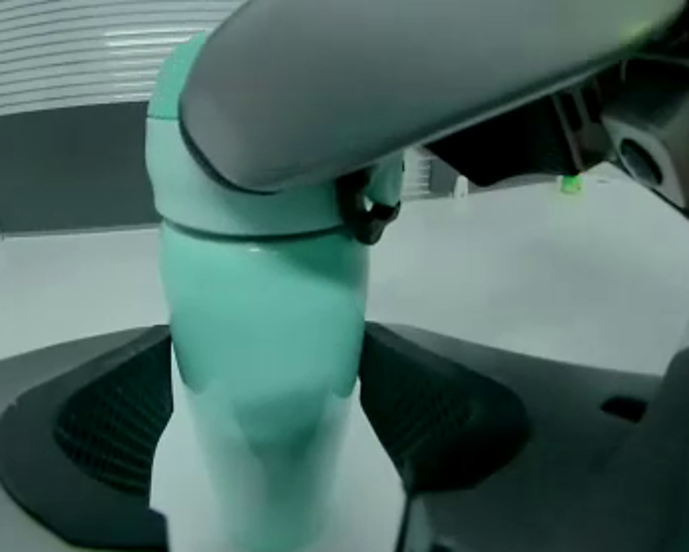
distance from camera to the surface at x=251, y=399?
~8.4 cm
What's the distance from my viewpoint to the mint-green bottle @ x=259, y=355?
~7.5 cm
how much further is the surface at x=14, y=204 than the surface at x=228, y=349 from the cam
~28.6 cm
Say the depth of the surface at x=6, y=188.
~33.7 cm
How far off is the surface at x=128, y=110 from whoever took this picture?
~38.9 cm
distance camera the surface at x=58, y=140
~35.0 cm
How far away does the surface at x=259, y=395 sit from the point where this was shot?
~8.3 cm
Give me the direct distance from the surface at x=128, y=110 to the mint-green bottle @ x=259, y=355.
~56.6 cm
